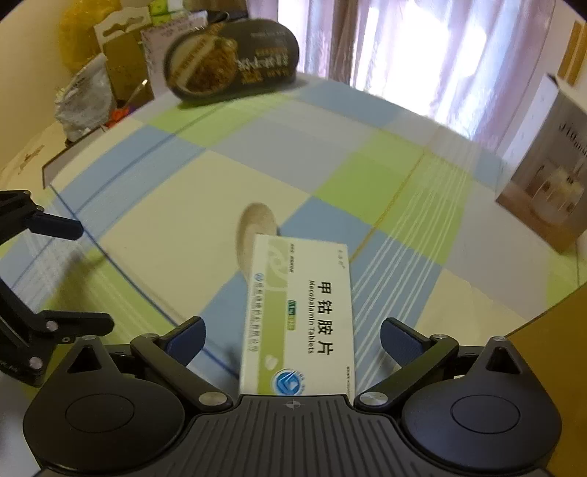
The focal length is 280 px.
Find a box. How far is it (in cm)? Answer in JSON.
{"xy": [298, 325], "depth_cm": 16.9}
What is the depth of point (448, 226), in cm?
25.3
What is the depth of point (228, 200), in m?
0.26
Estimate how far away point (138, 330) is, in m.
0.19
